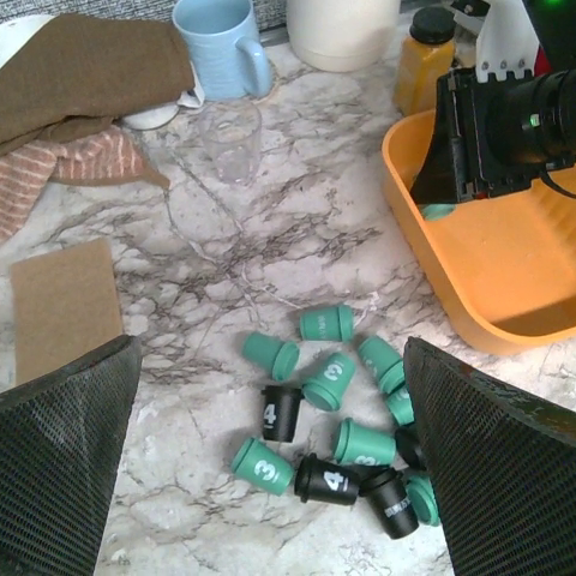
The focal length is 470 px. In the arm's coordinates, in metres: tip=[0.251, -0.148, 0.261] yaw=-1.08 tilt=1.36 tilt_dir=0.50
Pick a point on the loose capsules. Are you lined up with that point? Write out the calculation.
Loose capsules: pixel (329, 378)
Where the gripper would land if lowered straight down: (281, 457)
Gap right in the image ≈ 0.039 m
Gap up in the image ≈ 0.058 m
Image right, in the arm's axes = (cos(yaw), sin(yaw)) = (cos(-1.08), sin(-1.08)) = (0.471, -0.882)
Image up, in the arm's axes = (-sin(yaw), cos(yaw)) = (0.882, 0.471)
Move = gap right × image right + gap up × image up = 0.039 × (0.471, -0.882) + 0.058 × (0.882, 0.471) = (0.070, -0.007) m
Target = tip + move = (0.251, -0.148) + (0.070, -0.007) = (0.321, -0.155) m
Distance to move = √(0.070² + (-0.007)²) = 0.070 m
Lined up (within 0.02 m)? 0.070 ≥ 0.02, so no
